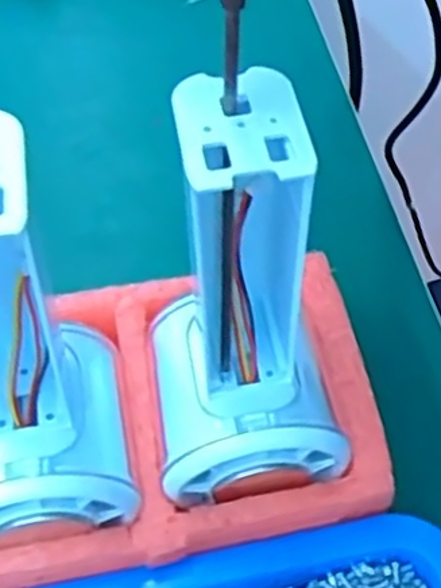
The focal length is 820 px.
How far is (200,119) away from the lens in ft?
0.54

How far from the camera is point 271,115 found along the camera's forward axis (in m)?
0.16

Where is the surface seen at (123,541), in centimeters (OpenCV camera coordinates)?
(-2.8, 7.0, 24.0)

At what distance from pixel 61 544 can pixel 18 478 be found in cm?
3.0

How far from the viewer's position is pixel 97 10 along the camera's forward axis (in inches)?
17.53

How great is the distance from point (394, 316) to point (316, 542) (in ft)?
0.33

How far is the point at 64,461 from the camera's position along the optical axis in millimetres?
225

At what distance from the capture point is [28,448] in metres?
0.23

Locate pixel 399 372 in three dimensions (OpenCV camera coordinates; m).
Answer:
(0.067, 0.029, 0.306)

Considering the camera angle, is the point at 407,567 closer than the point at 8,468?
No

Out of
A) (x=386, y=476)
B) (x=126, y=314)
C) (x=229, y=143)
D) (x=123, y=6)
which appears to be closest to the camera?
(x=229, y=143)

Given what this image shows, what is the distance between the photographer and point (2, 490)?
21.9 centimetres

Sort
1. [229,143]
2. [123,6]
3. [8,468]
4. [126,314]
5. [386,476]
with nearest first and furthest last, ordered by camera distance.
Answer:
[229,143], [8,468], [386,476], [126,314], [123,6]

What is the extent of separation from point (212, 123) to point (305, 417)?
10.2cm

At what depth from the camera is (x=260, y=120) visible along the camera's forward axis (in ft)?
0.54

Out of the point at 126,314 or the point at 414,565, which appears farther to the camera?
the point at 126,314

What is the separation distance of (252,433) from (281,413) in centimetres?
1.0

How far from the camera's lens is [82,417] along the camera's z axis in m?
0.24

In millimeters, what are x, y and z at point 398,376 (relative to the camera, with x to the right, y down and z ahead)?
(66, 30, 305)

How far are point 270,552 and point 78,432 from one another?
2.77 inches

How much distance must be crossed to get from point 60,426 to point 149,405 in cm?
4.0

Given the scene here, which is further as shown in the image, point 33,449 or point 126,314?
point 126,314

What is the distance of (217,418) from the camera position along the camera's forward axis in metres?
0.23
